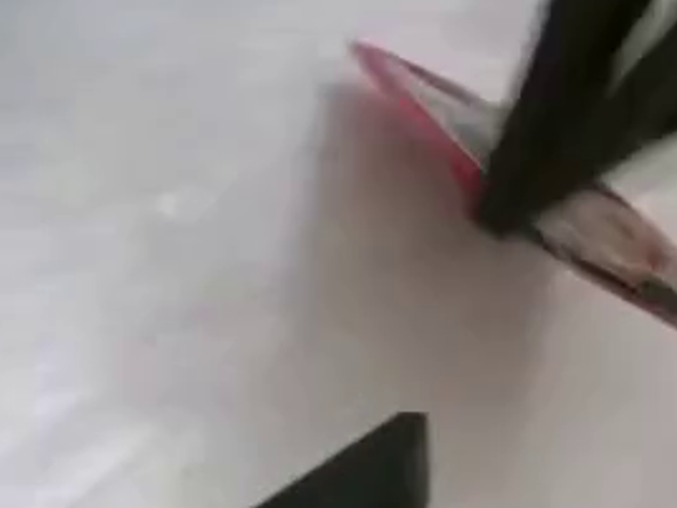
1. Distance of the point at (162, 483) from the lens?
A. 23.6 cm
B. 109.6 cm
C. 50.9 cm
A.
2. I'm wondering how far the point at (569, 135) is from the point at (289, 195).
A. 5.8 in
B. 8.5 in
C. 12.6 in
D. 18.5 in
A.
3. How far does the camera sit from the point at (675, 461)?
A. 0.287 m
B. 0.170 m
A.
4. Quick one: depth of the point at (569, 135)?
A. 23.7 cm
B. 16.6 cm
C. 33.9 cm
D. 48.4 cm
B.
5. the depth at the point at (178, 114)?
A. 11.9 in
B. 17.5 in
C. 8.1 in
A.
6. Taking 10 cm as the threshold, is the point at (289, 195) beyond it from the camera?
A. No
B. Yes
B.
